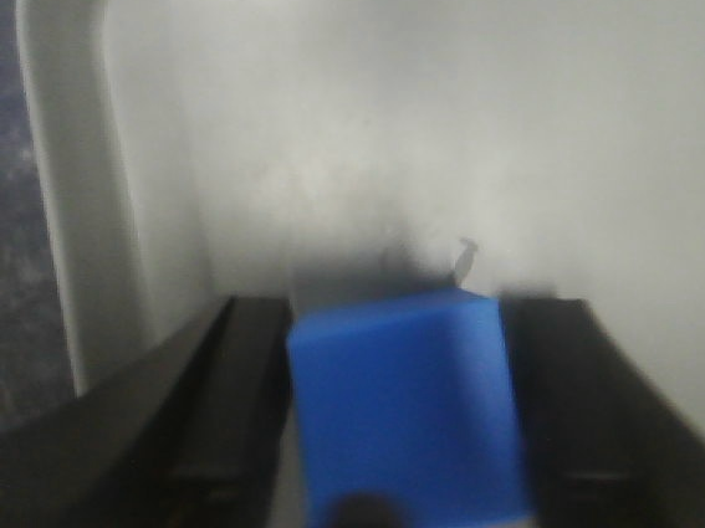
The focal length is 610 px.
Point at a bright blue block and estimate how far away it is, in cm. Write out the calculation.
Position in the image: (402, 382)
Edge pixels: (300, 428), (512, 402)
Span in pixels = √((512 − 300)² + (428 − 402)²) = 214 px
Physical span ≈ 3.3 cm
Depth = focal length × physical span ÷ span in pixels = 610 × 3.3 ÷ 214 = 9.4 cm
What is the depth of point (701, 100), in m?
0.15
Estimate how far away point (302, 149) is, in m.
0.13
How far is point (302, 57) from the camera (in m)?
0.13
